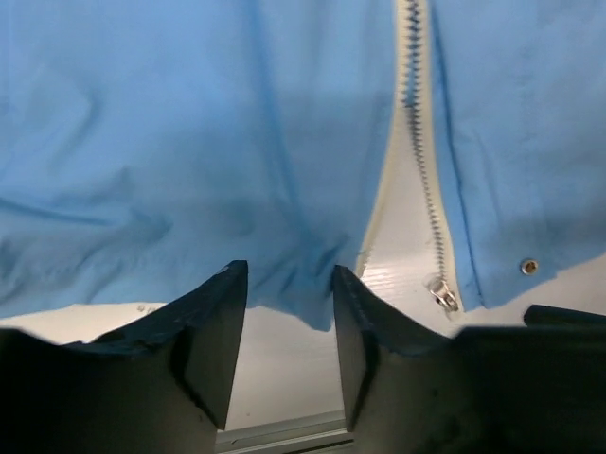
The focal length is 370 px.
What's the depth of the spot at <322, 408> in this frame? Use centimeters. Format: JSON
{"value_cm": 23.1}
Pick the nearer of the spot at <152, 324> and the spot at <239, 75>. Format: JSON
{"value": "spot at <152, 324>"}
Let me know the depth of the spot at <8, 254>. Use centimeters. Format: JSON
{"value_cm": 15.9}
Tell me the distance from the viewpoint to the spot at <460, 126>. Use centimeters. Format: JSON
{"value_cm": 18.8}
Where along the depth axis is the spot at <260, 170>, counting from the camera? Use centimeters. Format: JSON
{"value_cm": 17.5}
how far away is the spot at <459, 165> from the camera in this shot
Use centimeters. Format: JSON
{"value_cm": 19.9}
